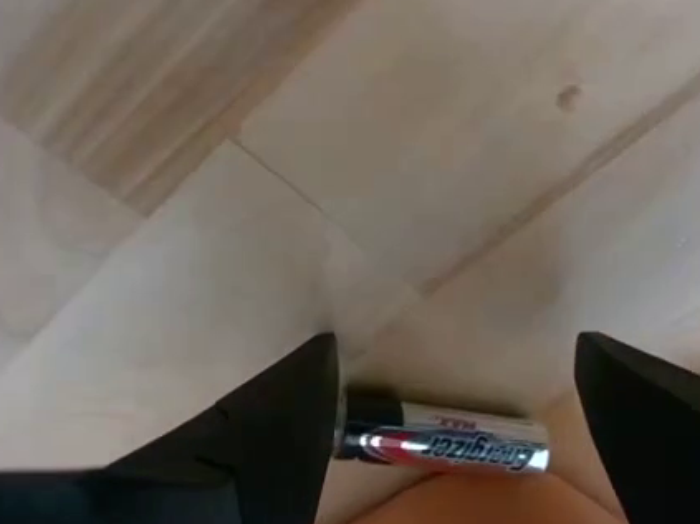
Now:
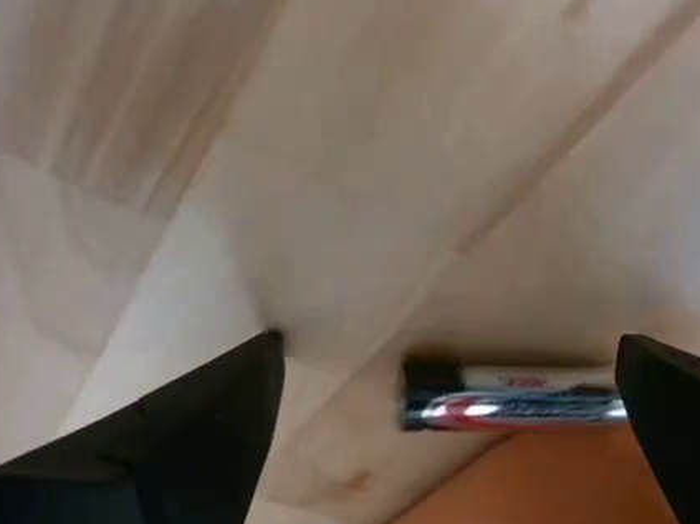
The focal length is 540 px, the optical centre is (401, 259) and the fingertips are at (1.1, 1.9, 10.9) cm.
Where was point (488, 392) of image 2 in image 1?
[422, 429]
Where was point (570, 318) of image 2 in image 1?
[507, 369]
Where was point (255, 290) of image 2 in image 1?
[213, 299]
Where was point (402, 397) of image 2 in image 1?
[341, 425]
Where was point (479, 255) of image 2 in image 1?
[440, 298]
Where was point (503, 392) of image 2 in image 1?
[436, 431]
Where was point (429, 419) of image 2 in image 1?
[362, 451]
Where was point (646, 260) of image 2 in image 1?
[586, 317]
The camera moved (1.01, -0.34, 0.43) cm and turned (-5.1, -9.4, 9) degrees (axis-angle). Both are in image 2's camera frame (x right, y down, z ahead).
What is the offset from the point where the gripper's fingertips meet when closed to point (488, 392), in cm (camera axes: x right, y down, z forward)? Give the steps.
Same point in image 1: (422, 429)
Lens distortion: small
Without the rotation = (422, 429) rotated by (5.1, 9.4, -9) degrees = (533, 369)
Shift in x = 533 - 488 = 45 px
Pixels from centre = 533 - 401 = 132 px
Depth = (focal length * move right - pixels from centre * move ahead) / shift = (540 * 1.01 - 132 * 0.43) / 45 = (545.4 - 56.76) / 45 = 488.64 / 45 = 10.9 cm
Right of the camera = (x - centre x) * depth / focal length = (488 - 401) * 10.9 / 540 = 1.8 cm
Down from the camera = (y - centre y) * depth / focal length = (392 - 259) * 10.9 / 540 = 2.7 cm
Offset = (right, down, depth) - fingertips = (1.8, 2.7, 10.9) - (1.1, 1.9, 10.9) = (0.7, 0.8, 0.0) cm
Would closing now pinch that exact spot? yes
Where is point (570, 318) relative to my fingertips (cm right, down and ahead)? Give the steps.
Same point in image 1: (507, 369)
Lens distortion: small
Without the rotation = (507, 369) rotated by (5.1, 9.4, -9) degrees = (614, 298)
Shift in x = 614 - 570 = 44 px
Pixels from centre = 614 - 401 = 213 px
Depth = (focal length * move right - pixels from centre * move ahead) / shift = (540 * 1.01 - 213 * 0.43) / 44 = (545.4 - 91.59) / 44 = 453.81 / 44 = 10.3 cm
Right of the camera = (x - centre x) * depth / focal length = (570 - 401) * 10.3 / 540 = 3.2 cm
Down from the camera = (y - centre y) * depth / focal length = (318 - 259) * 10.3 / 540 = 1.1 cm
Offset = (right, down, depth) - fingertips = (3.2, 1.1, 10.3) - (1.1, 1.9, 10.9) = (2.1, -0.8, -0.6) cm
Would closing now pinch that exact spot? maybe
